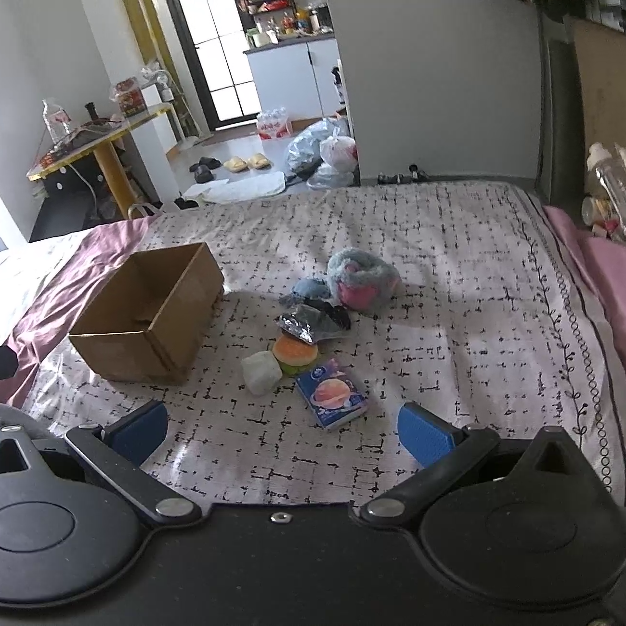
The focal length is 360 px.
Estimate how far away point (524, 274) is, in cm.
42.3
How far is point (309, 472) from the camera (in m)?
0.327
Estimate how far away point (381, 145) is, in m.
1.439
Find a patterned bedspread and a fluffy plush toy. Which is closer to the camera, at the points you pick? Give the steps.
Patterned bedspread: pixel (494, 333), depth ≈ 38.0 cm
Fluffy plush toy: pixel (363, 281), depth ≈ 42.6 cm
Compare the depths: 38.0 < 42.6
Closer: patterned bedspread
